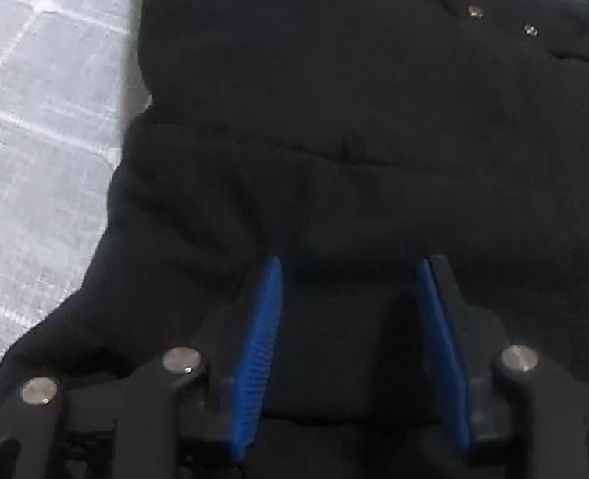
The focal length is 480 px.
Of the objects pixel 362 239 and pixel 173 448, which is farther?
pixel 362 239

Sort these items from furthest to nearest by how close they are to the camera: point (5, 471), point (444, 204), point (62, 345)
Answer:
point (444, 204), point (62, 345), point (5, 471)

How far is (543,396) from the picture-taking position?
6.5 centimetres

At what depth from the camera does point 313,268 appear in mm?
128

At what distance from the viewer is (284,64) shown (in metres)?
0.158

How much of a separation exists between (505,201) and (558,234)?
2.3 centimetres

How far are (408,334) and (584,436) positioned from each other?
2.84 inches

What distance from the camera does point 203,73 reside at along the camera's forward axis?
148mm

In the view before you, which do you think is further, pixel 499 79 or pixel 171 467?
pixel 499 79

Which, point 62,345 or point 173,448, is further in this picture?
point 62,345

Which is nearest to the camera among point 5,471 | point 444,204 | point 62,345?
point 5,471

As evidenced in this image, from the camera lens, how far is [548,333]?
13.6 centimetres

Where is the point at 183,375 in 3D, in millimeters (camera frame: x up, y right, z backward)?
(-23, -18, -76)

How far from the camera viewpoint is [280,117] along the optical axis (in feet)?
0.480

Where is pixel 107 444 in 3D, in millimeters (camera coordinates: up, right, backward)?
(-34, -31, -70)

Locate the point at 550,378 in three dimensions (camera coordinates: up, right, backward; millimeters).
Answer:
(-24, 41, -69)

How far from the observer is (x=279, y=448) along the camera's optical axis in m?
0.111

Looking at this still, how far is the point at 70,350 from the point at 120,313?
0.052 feet

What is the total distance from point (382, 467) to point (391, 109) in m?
0.115

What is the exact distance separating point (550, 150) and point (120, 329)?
0.162 m

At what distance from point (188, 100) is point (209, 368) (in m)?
0.092

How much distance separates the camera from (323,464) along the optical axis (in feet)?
0.364

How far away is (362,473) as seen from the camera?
0.111 m
